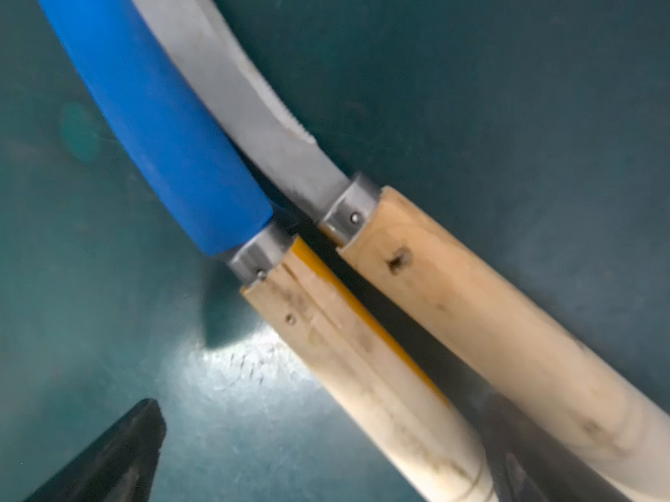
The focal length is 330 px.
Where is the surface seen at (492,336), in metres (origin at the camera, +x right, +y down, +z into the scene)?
(0.037, 0.019, 0.082)

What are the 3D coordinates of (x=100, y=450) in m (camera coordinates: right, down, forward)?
(-0.056, 0.044, 0.076)

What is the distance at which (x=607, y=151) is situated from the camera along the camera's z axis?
0.285ft

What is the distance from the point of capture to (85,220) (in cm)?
9.5

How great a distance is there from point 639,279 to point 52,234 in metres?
0.172

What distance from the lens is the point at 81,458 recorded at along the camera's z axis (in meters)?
0.073

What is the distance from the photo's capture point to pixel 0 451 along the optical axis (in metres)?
0.125

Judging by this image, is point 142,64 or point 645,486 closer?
point 142,64

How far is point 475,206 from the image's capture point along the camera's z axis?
9.2 centimetres

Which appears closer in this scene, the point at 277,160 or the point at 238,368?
the point at 277,160

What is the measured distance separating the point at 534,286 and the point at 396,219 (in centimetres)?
5.0

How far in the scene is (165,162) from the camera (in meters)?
0.070

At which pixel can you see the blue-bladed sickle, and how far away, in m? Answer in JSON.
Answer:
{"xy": [152, 98], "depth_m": 0.067}

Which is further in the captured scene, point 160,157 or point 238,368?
point 238,368

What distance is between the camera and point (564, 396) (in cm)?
8.5

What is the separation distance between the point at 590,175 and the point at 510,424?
0.063 metres

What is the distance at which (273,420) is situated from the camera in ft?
0.380

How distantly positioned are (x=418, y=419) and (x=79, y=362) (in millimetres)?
114

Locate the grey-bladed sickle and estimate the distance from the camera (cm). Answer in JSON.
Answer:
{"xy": [224, 73], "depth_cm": 7.1}
